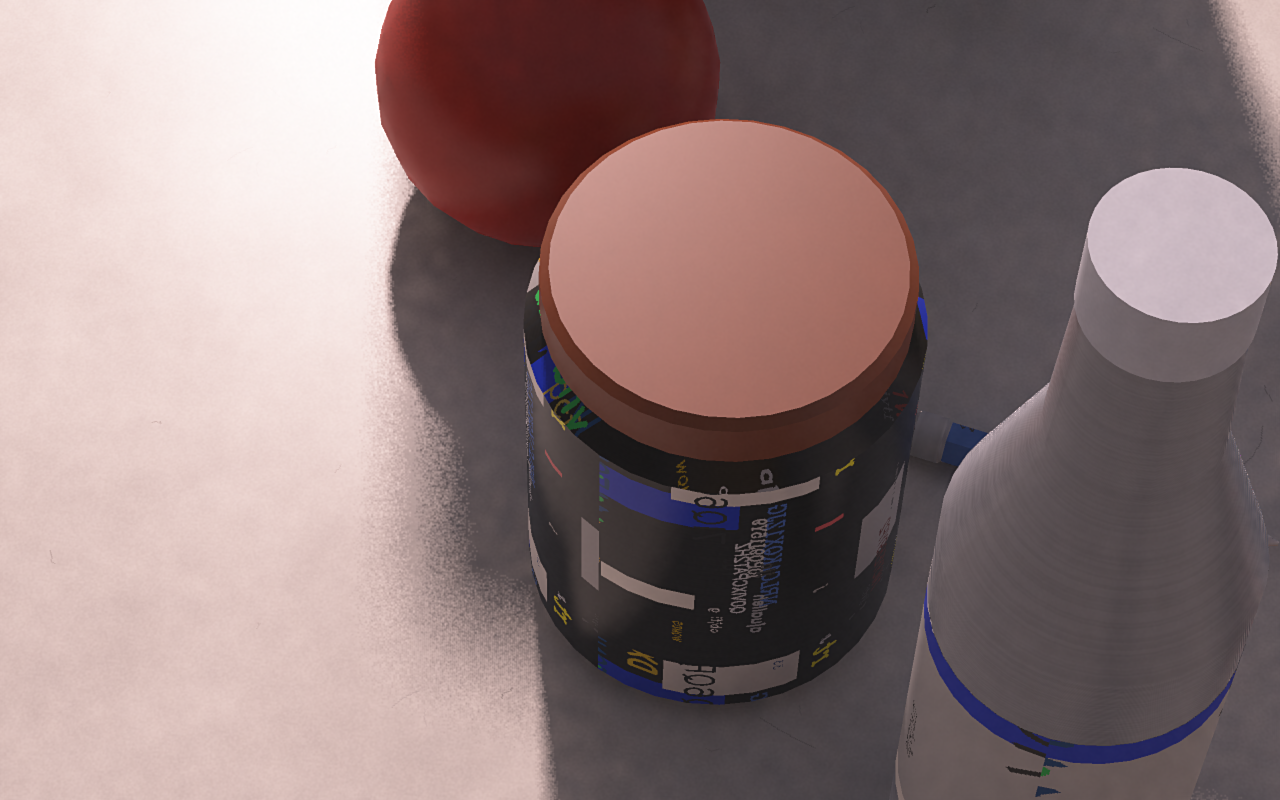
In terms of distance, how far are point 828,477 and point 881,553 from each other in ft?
0.197

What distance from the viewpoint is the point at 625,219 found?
26.11 inches

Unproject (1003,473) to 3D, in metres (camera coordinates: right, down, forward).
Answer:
(0.064, 0.013, 0.578)

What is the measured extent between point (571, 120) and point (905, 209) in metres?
0.104

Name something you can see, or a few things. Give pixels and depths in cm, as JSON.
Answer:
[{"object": "bottle", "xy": [1104, 527], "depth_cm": 56.2}]

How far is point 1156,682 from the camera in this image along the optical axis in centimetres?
58.4

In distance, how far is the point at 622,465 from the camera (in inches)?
25.79

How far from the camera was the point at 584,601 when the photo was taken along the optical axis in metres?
0.713

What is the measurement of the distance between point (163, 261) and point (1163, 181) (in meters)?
0.335

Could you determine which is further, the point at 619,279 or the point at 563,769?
the point at 563,769

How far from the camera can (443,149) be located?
75.5 centimetres

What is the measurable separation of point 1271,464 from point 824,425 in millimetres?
168

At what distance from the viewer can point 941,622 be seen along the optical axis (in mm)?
607

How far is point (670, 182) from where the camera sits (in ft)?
2.193

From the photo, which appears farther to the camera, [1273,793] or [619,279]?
[1273,793]

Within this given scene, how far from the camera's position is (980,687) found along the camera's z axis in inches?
23.76

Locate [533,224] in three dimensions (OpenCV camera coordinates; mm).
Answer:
(-25, -41, 764)
